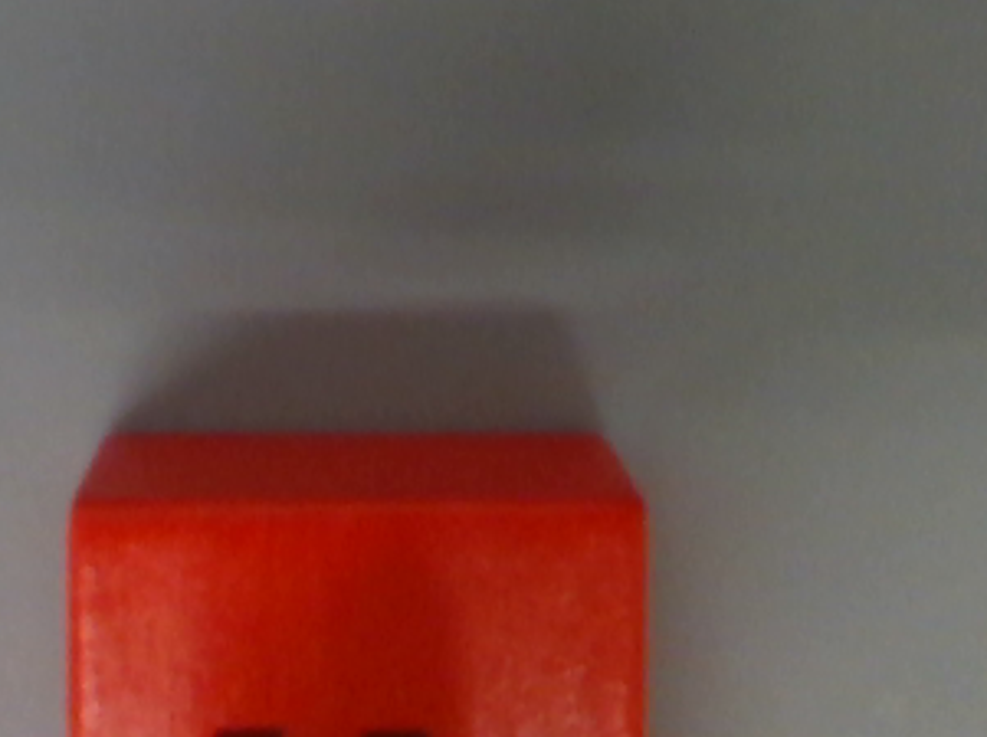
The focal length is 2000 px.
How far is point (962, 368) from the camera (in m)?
0.17
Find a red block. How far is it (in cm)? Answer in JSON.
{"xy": [326, 591], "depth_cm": 15.0}
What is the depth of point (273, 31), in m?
0.17
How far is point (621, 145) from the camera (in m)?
0.17
